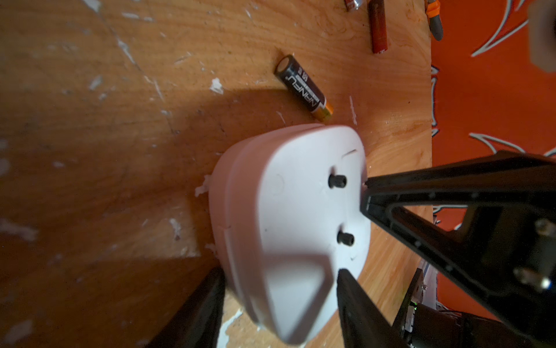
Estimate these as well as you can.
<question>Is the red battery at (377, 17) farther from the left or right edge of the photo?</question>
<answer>Left.</answer>
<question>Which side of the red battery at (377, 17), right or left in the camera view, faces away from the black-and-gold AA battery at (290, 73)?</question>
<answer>Right.</answer>
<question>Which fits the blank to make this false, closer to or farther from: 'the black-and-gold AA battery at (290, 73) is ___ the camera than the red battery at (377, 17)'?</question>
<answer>Farther from.</answer>
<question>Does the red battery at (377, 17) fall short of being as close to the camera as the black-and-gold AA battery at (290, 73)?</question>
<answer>Yes.</answer>
